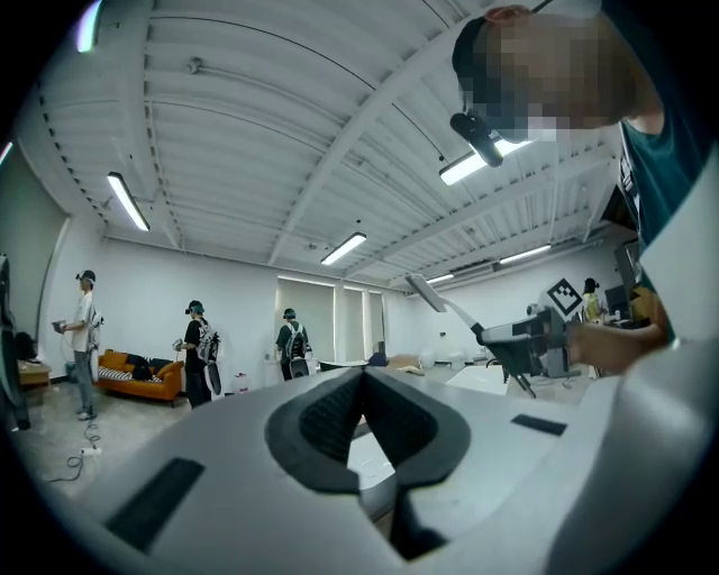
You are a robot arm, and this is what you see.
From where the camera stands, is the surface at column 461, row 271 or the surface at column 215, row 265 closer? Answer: surface at column 215, row 265
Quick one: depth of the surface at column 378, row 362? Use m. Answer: 3.26
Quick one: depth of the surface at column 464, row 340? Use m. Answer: 4.45
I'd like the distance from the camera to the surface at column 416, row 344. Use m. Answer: 5.59
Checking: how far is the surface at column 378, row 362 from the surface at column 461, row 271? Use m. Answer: 3.22
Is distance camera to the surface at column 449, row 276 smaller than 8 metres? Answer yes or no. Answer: Yes
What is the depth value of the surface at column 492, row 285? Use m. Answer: 4.01
